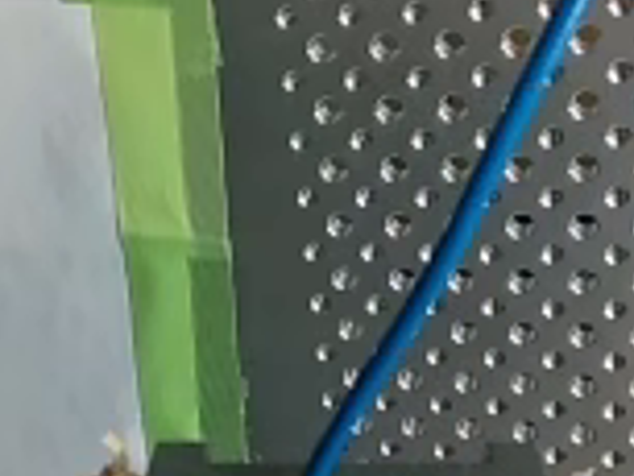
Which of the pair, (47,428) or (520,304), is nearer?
(520,304)

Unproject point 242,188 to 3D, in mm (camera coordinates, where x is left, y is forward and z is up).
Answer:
(25, 421, 17)

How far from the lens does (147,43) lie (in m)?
0.406

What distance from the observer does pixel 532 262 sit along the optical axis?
1.342 feet

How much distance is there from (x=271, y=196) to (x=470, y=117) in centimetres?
7.3

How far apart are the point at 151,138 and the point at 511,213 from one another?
12.2 centimetres

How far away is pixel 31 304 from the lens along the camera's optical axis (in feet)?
1.542

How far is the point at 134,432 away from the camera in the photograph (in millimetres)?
483

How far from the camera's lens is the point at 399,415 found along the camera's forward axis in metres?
0.448

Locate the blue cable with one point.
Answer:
[491,167]

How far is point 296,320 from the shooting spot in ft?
1.442

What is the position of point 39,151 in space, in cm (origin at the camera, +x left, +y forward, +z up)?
(9.6, 43.6, 3.0)

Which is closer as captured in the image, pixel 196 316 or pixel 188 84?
pixel 188 84

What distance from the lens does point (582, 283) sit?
1.354 ft

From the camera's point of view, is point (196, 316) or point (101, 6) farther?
point (196, 316)

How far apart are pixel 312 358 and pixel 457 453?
64 millimetres

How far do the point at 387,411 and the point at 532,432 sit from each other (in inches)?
2.07

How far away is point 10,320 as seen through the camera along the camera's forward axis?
47.7 cm
